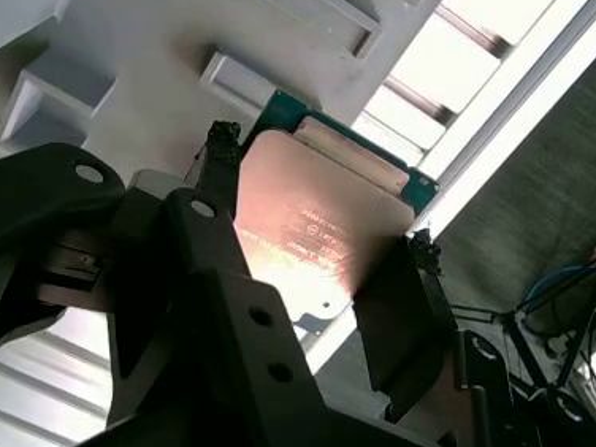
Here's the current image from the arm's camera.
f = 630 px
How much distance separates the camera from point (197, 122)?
31.0 cm.
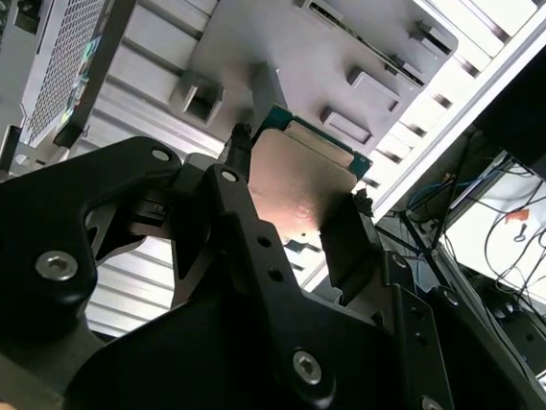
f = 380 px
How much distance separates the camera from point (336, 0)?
34.0 cm.
